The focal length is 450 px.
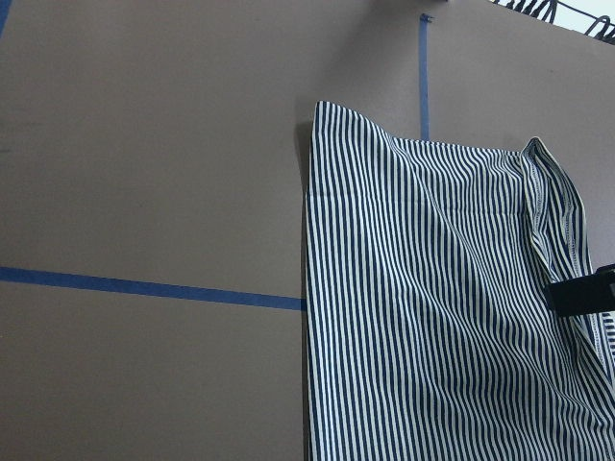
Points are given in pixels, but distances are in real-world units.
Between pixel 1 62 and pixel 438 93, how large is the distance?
1.349ft

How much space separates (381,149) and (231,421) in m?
0.274

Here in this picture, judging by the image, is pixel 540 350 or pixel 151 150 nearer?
pixel 151 150

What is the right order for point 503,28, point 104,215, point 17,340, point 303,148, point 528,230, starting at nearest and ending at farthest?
1. point 17,340
2. point 104,215
3. point 303,148
4. point 528,230
5. point 503,28

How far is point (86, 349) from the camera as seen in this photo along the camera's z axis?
0.318 metres

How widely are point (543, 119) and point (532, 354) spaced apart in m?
0.280

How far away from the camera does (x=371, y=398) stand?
14.54 inches

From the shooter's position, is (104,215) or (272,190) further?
(272,190)

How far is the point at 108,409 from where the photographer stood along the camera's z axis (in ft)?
1.025

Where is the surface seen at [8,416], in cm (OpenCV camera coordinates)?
(-19.8, 12.1, 29.4)

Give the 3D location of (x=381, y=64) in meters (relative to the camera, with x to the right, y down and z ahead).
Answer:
(0.078, -0.179, 0.475)

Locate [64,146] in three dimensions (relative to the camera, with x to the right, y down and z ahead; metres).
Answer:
(-0.192, -0.069, 0.352)

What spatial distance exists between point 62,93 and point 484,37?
1.519 ft

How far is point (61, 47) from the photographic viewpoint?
37.4cm

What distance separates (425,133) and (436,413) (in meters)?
0.273

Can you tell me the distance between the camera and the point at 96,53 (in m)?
0.381

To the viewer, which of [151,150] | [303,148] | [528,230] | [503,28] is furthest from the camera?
[503,28]

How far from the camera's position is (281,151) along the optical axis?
41.0 centimetres

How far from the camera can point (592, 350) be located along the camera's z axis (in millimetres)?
429

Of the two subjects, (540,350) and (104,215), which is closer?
(104,215)

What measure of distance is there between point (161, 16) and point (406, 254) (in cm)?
31.6

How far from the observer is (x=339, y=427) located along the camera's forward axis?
0.355 metres

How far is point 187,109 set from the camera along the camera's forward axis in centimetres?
39.3
